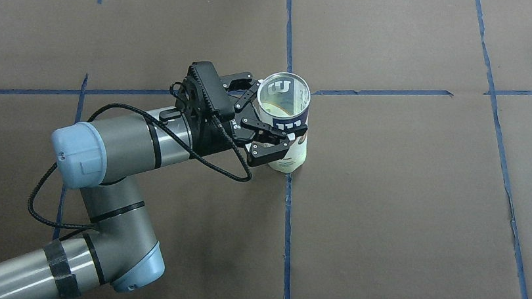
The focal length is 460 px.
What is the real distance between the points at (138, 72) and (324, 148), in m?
0.398
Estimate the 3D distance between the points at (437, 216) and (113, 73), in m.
0.672
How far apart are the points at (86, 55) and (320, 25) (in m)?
0.478
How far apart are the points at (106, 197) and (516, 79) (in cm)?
77.1
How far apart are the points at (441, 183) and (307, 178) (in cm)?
24.4
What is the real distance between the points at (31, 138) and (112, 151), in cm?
43.0
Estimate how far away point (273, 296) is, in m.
0.761
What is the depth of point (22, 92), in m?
0.894
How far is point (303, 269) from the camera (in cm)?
77.9
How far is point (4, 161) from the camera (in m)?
0.842
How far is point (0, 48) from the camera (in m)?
0.929
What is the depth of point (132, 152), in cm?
54.8
